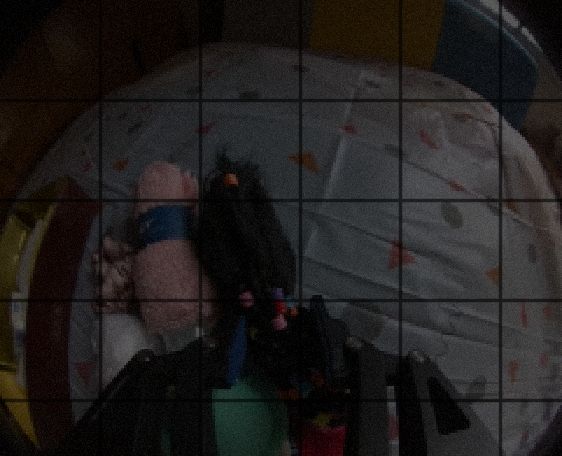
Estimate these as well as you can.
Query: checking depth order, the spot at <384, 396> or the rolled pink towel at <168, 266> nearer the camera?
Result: The spot at <384, 396>, by the look of it.
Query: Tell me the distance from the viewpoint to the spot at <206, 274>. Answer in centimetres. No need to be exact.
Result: Depth: 11 centimetres.
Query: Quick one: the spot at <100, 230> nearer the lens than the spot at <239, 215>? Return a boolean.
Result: false
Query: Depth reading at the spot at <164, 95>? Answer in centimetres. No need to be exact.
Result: About 27 centimetres from the camera.
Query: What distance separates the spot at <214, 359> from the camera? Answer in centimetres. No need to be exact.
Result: Close to 7 centimetres.
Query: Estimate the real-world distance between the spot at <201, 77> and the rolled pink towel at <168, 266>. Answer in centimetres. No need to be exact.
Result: It's about 37 centimetres.
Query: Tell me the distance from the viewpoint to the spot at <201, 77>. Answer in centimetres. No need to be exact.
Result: The spot at <201, 77> sits about 28 centimetres away.
